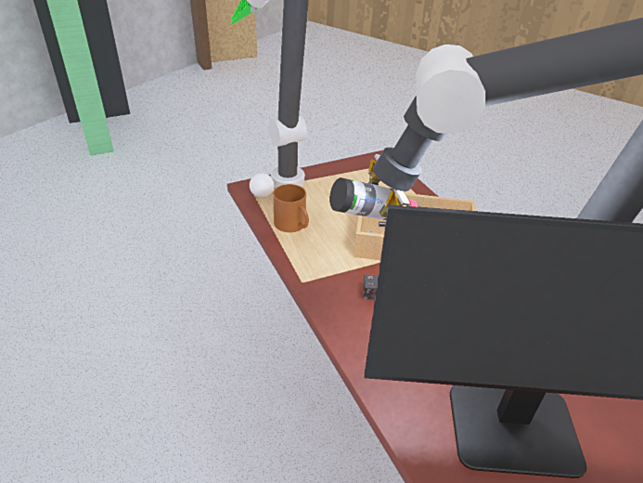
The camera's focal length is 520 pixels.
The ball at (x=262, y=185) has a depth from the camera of 1.43m.
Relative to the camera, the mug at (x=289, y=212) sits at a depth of 1.31m.
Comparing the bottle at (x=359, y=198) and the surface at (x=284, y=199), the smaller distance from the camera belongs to the bottle at (x=359, y=198).
